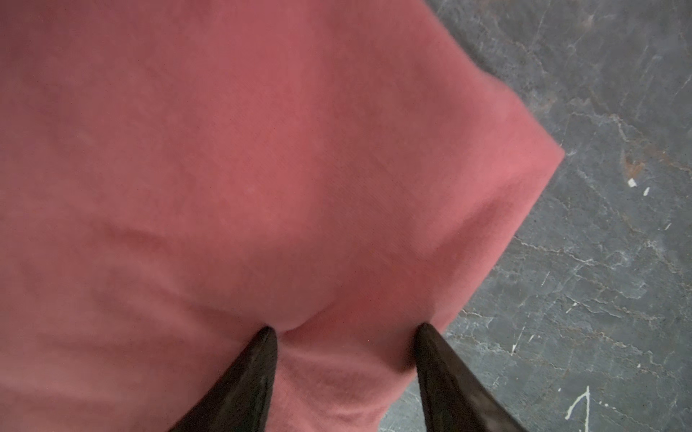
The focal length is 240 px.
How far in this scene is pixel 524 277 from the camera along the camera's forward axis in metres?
0.133

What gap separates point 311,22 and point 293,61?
0.014 meters

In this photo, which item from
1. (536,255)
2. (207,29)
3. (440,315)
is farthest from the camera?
(536,255)

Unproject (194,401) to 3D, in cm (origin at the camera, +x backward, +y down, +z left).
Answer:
(-10.0, 7.6, 6.3)

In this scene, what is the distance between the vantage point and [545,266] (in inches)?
5.33

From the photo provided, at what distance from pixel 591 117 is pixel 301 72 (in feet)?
0.495

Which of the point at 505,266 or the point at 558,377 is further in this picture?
the point at 558,377

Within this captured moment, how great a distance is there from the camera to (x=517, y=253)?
12.9cm

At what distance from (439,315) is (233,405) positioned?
8.8 centimetres

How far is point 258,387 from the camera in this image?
0.079m

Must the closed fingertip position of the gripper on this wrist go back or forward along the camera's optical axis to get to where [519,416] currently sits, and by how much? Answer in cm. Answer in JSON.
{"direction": "forward", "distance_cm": 5.5}

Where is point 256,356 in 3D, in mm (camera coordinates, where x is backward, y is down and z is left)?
(-77, 45, 28)

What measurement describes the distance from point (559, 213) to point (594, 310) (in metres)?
0.071

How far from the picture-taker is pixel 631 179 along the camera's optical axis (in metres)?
0.140

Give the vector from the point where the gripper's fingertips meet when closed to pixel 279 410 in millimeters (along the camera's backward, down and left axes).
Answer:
(-12, 33, 28)

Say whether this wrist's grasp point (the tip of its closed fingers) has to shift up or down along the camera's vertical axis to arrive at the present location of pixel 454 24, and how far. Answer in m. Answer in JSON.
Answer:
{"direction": "up", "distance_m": 0.123}

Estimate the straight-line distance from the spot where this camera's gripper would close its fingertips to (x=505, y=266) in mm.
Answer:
95

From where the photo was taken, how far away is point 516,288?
0.133 metres

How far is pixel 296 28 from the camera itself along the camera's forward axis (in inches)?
3.16

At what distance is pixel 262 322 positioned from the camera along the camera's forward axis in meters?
0.101

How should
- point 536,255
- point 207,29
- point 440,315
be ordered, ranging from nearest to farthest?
point 207,29
point 440,315
point 536,255

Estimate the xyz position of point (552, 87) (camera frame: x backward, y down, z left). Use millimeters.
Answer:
(-118, -54, -101)

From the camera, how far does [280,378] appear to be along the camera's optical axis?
0.104m

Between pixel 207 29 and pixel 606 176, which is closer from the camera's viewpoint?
pixel 207 29

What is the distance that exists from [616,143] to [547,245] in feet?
0.212

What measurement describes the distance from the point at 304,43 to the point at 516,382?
200mm
